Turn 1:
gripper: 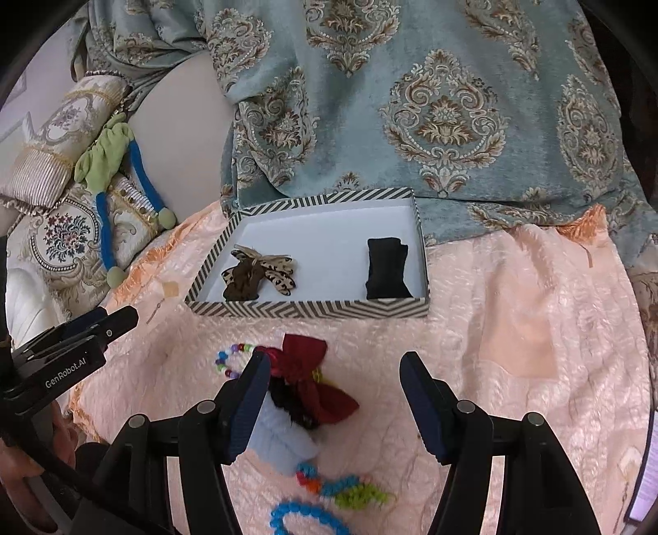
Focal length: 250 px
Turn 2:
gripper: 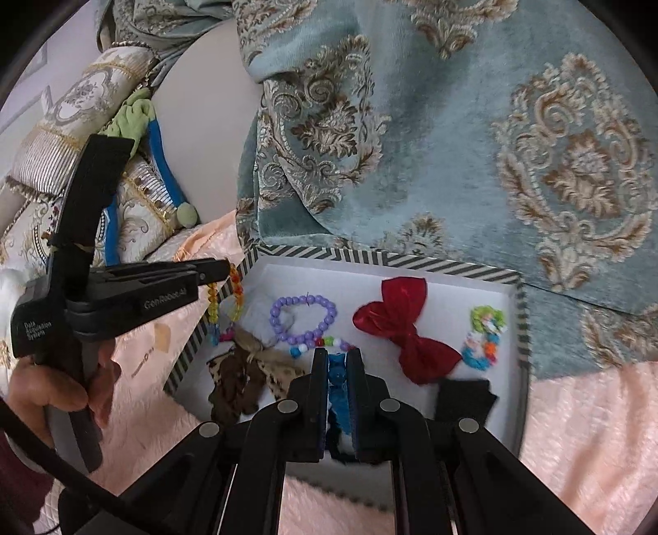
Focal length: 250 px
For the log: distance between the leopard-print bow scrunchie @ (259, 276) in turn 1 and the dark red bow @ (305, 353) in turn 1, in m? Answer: 0.146 m
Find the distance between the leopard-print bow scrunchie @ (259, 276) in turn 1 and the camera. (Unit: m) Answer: 0.343 m
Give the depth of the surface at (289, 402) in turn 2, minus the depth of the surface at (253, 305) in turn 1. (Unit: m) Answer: -0.219 m
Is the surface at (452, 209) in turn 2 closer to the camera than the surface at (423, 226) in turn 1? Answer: yes
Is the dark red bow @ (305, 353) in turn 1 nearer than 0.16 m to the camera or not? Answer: no
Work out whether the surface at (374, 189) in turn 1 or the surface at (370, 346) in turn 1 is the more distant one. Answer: the surface at (374, 189) in turn 1
